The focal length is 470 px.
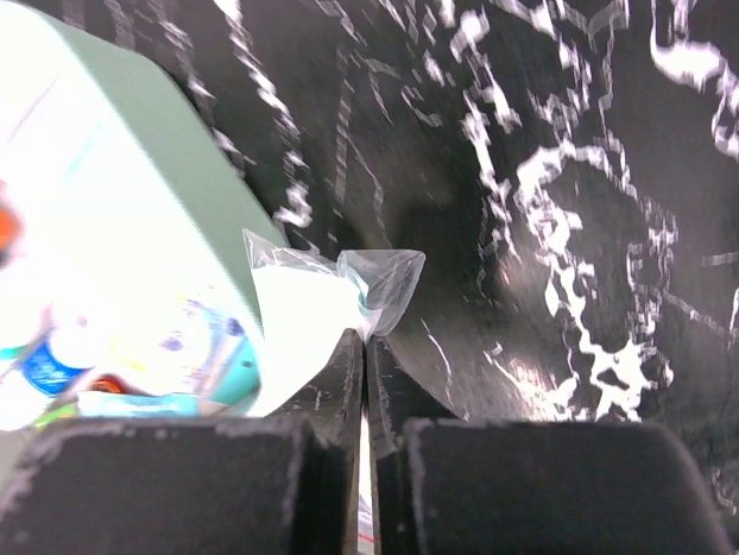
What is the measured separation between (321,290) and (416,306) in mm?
118

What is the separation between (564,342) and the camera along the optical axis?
0.25 m

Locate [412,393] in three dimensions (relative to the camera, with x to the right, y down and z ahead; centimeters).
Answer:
(0.9, 2.3, 9.3)

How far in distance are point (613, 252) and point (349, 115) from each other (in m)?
0.16

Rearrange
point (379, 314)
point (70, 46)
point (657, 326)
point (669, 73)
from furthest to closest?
point (657, 326) → point (669, 73) → point (70, 46) → point (379, 314)

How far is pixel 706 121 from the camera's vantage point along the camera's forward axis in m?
0.22

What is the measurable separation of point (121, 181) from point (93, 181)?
0.02 meters

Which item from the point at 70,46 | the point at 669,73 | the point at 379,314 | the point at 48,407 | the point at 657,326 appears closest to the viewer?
the point at 379,314

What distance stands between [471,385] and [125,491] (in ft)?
0.82

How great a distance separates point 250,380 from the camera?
27.0cm

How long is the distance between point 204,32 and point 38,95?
0.10 meters

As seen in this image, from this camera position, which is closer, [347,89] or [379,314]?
[379,314]

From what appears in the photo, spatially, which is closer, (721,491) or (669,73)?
(669,73)

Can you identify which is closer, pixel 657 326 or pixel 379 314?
pixel 379 314

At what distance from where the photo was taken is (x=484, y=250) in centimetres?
25.1

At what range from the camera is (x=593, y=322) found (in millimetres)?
245

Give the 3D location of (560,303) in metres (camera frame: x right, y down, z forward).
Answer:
(0.102, 0.014, 0.247)

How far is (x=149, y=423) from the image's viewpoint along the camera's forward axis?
35 millimetres

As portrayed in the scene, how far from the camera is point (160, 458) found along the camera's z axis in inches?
1.29

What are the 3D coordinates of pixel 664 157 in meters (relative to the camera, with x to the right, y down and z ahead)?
(0.144, -0.058, 0.224)

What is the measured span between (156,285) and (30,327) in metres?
0.12

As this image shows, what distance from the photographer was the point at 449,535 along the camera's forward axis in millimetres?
30

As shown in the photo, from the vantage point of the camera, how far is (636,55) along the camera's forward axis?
220 mm
